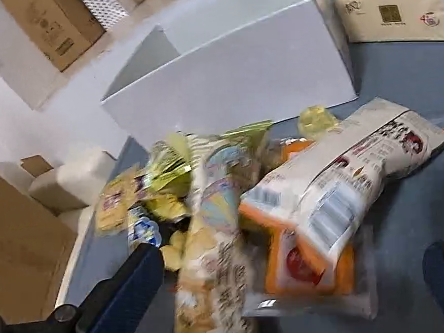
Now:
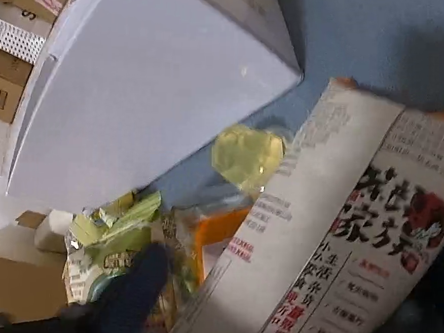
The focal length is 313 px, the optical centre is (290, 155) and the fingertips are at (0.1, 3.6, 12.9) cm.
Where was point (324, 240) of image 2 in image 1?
[373, 133]
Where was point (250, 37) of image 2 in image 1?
[341, 62]
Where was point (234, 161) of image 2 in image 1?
[312, 122]
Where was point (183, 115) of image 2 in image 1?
[281, 93]
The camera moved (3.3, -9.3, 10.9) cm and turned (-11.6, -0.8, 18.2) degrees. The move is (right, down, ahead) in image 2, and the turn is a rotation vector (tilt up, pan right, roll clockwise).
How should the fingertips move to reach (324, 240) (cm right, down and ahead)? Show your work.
In image 1: (373, 133)
Lens distortion: small
Without the rotation = (373, 133) rotated by (11.6, 0.8, -18.2) degrees = (360, 41)
Shift in y = 41 - 240 = -199 px
Pixels from centre = 41 - 155 = -114 px
Depth = (focal length · move down - pixels from centre · move ahead) / shift = (313 · (-9.3) - (-114) · 10.9) / (-199) = (-2910.9 - (-1242.6)) / (-199) = -1668.3 / (-199) = 8.4 cm
Right of the camera = (x - centre x) · depth / focal length = (324 - 290) · 8.4 / 313 = 0.9 cm
Down from the camera = (y - centre y) · depth / focal length = (240 - 155) · 8.4 / 313 = 2.3 cm
From the fingertips = (right, down, depth) - fingertips = (0.9, 2.3, 8.4) - (0.1, 3.6, 12.9) = (0.8, -1.3, -4.5) cm
Between the fingers? no
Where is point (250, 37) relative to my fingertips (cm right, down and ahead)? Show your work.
In image 1: (341, 62)
Lens distortion: small
Without the rotation = (341, 62) rotated by (11.6, 0.8, -18.2) degrees = (305, -25)
Shift in y = -25 - 37 = -62 px
Pixels from centre = -25 - 155 = -180 px
Depth = (focal length · move down - pixels from centre · move ahead) / shift = (313 · (-9.3) - (-180) · 10.9) / (-62) = (-2910.9 - (-1962)) / (-62) = -948.9 / (-62) = 15.3 cm
Right of the camera ≈ -2.1 cm
Down from the camera ≈ -6.1 cm
From the fingertips = (right, down, depth) - fingertips = (-2.1, -6.1, 15.3) - (0.1, 3.6, 12.9) = (-2.2, -9.7, 2.4) cm
Between the fingers? no
